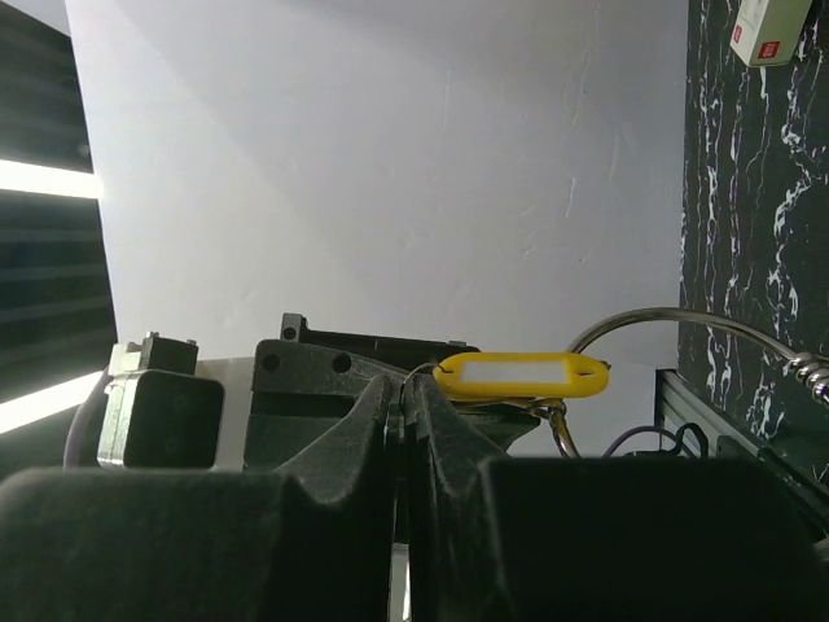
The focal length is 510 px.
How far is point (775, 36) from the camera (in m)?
0.405
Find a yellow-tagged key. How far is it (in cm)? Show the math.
Position in the image: (476, 376)
Edges: (521, 353), (521, 397)
Apparent span = 397 - 353 = 44 px
Physical span: about 1.4 cm
Distance from the camera = focal length * physical span / apparent span = 510 * 1.4 / 44 = 16.2 cm
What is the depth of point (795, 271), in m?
0.418
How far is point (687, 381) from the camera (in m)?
0.682
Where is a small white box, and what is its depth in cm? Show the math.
Position in the image: (770, 25)
Edges: (732, 33), (801, 33)
Apparent span = 801 - 732 = 69 px
Physical span: about 5.4 cm
Distance from the camera = focal length * physical span / apparent span = 510 * 5.4 / 69 = 39.9 cm
